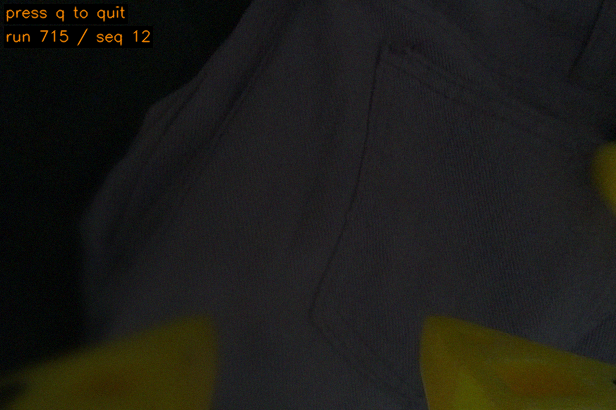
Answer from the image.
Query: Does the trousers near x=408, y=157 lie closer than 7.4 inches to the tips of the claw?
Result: Yes
